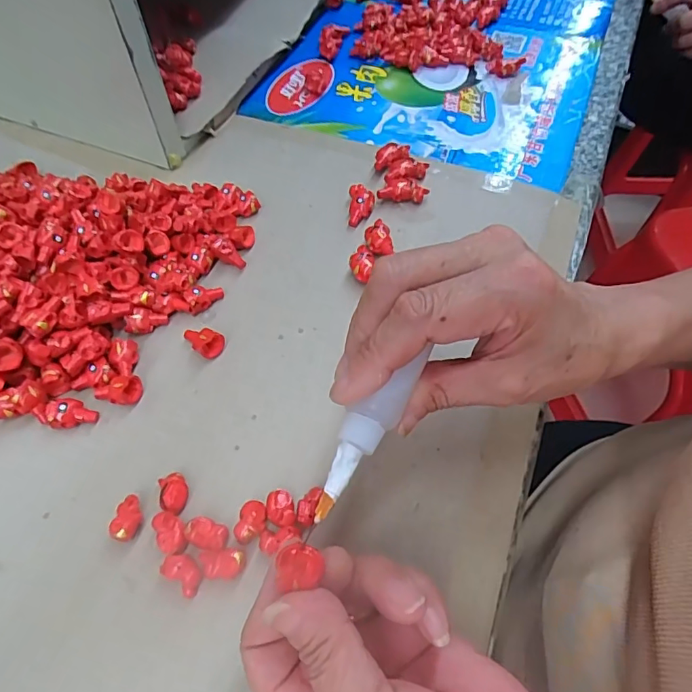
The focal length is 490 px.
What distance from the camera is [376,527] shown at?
24.8cm

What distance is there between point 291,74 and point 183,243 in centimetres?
24.9

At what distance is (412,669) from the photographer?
0.628 feet

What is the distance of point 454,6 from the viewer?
0.528m

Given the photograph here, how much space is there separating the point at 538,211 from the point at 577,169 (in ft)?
0.245

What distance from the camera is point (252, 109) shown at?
453 millimetres

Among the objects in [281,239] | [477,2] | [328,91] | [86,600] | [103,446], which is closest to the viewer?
[86,600]

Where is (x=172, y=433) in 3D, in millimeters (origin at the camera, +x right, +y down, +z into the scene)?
(-99, 50, 281)

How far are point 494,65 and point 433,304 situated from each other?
1.336 feet

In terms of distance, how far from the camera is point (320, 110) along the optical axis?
17.55 inches

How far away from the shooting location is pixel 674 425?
34.1 centimetres

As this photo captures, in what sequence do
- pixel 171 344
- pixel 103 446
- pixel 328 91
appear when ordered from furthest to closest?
pixel 328 91, pixel 171 344, pixel 103 446

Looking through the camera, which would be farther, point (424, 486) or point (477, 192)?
point (477, 192)

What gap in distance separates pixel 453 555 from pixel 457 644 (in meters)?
0.053

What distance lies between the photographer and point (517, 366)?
19.6 centimetres

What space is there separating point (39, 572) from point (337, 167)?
1.102ft

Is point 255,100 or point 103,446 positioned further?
point 255,100

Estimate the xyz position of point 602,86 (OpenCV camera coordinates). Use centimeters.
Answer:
(25.1, -25.4, 48.3)

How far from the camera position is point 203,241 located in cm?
33.8

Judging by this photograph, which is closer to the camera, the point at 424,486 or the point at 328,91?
the point at 424,486

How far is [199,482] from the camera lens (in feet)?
0.862

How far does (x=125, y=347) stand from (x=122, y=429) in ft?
0.164

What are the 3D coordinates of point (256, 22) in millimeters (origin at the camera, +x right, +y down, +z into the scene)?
(-89, -323, 492)
